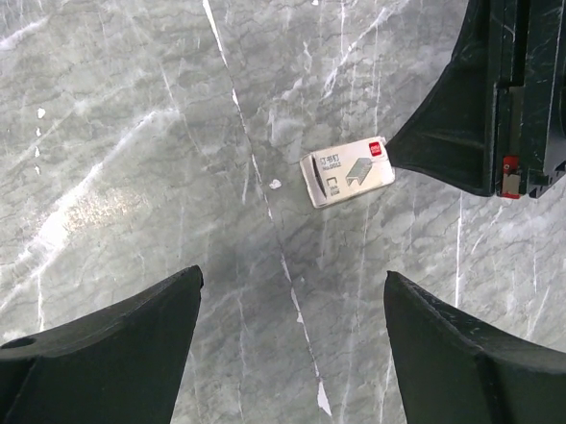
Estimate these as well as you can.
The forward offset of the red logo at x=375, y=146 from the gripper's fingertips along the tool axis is 11.2 cm.
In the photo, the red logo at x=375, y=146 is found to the right of the gripper.
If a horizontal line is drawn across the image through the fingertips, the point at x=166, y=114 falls above it.
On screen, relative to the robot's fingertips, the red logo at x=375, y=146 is higher.
